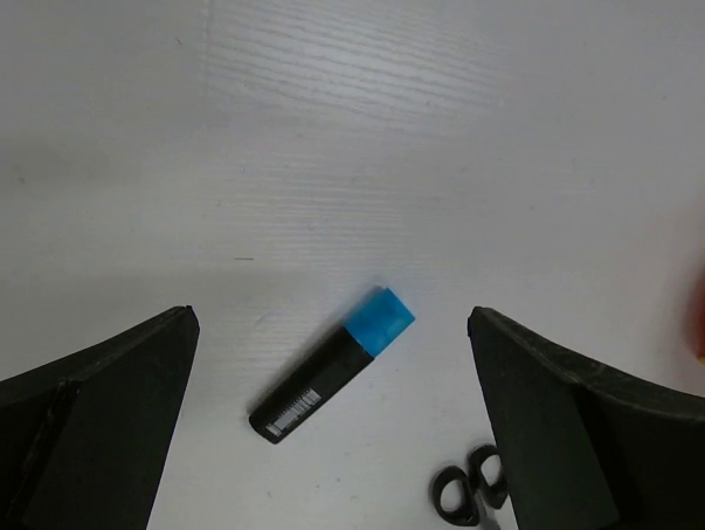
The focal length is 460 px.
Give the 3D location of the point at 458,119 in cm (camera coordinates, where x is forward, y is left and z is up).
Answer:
(24.1, -5.6, 7.6)

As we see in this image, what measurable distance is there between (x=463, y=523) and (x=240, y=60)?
13.08 inches

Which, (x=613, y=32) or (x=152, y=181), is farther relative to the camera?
(x=613, y=32)

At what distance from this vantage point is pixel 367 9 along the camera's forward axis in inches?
8.20

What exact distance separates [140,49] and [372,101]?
103mm

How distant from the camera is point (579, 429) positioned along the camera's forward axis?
0.262 feet

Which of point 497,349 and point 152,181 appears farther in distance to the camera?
point 152,181

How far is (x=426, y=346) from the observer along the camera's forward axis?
278 millimetres

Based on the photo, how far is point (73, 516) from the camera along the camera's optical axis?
0.08 m

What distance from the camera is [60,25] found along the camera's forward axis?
17.1 centimetres

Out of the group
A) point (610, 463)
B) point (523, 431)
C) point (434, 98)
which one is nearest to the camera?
point (610, 463)

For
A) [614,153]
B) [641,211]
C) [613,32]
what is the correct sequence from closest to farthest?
[613,32] < [614,153] < [641,211]

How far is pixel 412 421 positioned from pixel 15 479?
0.25 metres

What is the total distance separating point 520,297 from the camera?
293 mm

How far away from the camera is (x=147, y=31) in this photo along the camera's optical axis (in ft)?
0.60

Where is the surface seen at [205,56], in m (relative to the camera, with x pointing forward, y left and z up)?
(0.191, 0.062, 0.088)

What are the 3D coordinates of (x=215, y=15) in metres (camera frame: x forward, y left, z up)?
(0.188, 0.057, 0.103)

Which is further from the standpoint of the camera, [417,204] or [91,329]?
[417,204]

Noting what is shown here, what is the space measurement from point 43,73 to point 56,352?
0.12 metres

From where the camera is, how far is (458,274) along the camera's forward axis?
27.0 cm

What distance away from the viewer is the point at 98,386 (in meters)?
0.09

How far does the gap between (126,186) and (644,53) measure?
0.29 meters

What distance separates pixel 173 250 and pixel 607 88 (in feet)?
0.85
